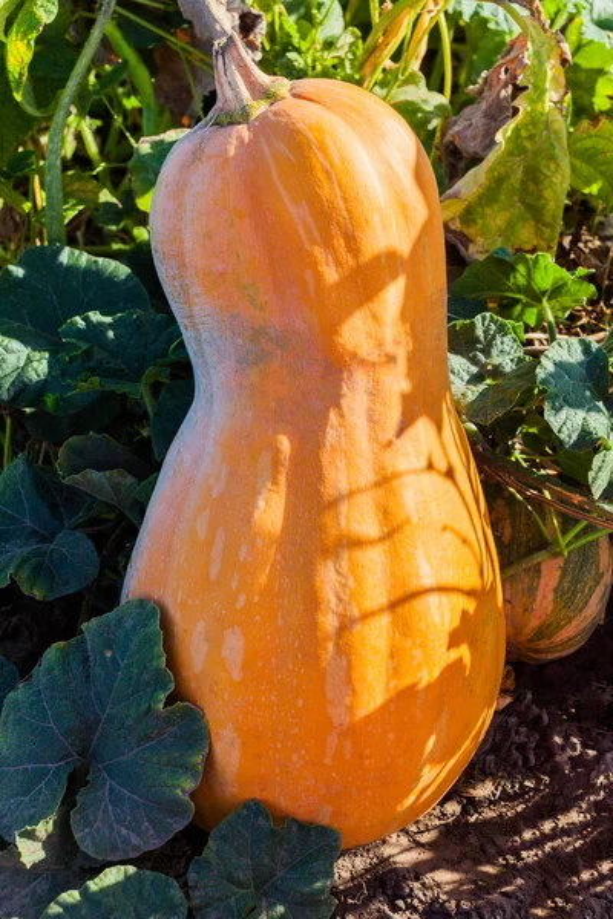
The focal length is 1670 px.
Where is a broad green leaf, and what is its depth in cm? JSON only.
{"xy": [520, 167], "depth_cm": 110.9}
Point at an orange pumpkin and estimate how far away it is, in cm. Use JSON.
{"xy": [314, 467], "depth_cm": 86.6}
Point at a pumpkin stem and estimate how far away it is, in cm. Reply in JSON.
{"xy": [241, 85], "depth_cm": 86.0}
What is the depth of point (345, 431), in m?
0.868
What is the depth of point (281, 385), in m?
0.867
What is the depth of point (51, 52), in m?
1.207
